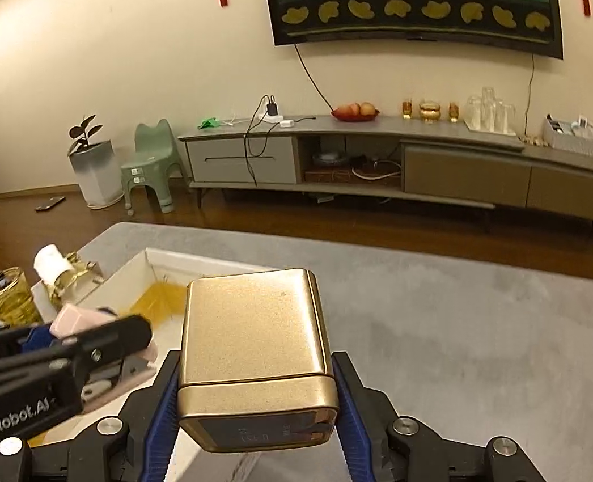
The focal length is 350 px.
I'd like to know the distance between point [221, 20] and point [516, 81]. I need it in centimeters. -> 156.8 cm.
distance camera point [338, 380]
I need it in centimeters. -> 9.7 cm.
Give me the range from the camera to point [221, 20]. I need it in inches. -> 64.5 in.
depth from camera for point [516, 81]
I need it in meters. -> 1.328 m.
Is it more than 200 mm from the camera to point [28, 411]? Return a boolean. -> False
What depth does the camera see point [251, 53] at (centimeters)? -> 169.5 cm.
